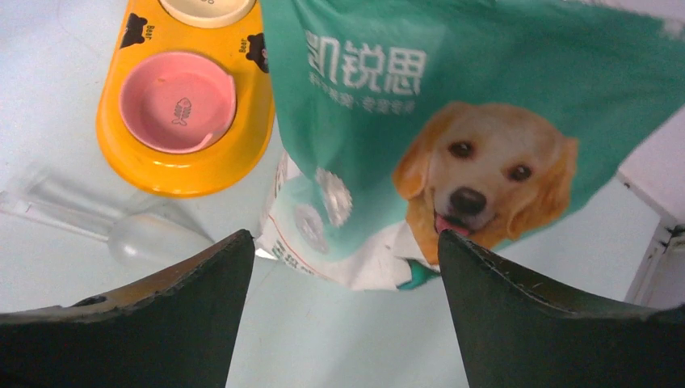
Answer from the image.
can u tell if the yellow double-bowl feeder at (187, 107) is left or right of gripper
Going by the photo, left.
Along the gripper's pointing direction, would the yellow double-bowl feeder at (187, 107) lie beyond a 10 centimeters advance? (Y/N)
Y
